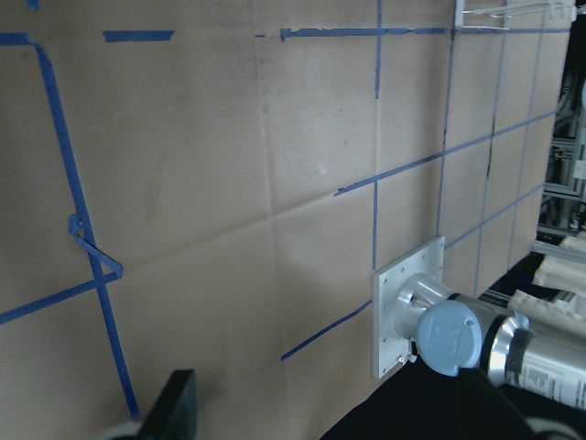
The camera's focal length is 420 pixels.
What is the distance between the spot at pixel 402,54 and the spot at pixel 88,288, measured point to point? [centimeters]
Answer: roughly 60.3 centimeters
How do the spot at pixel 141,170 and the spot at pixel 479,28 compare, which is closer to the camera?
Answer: the spot at pixel 141,170
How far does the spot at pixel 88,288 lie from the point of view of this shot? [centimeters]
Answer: roughly 44.4 centimeters
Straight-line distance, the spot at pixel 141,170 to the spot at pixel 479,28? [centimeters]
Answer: roughly 77.4 centimeters
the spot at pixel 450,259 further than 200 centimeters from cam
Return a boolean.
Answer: false
